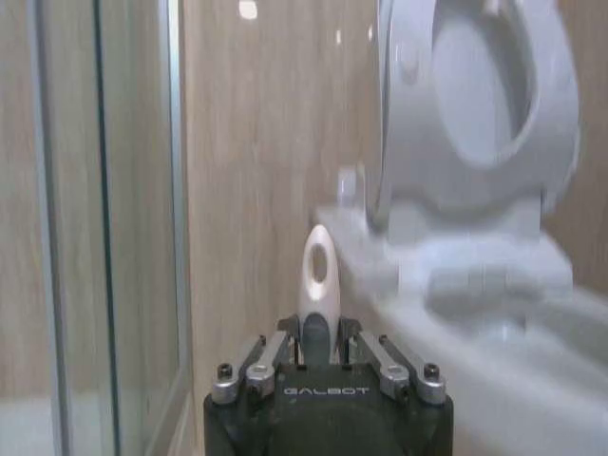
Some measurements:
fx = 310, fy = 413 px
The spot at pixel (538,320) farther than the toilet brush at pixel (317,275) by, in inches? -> 15.6
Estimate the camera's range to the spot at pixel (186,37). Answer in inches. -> 31.4
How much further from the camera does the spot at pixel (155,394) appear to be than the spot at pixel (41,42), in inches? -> 13.4
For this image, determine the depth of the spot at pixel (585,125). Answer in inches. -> 33.1
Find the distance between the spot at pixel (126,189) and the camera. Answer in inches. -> 21.6
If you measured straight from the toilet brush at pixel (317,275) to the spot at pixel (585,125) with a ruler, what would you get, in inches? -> 40.5
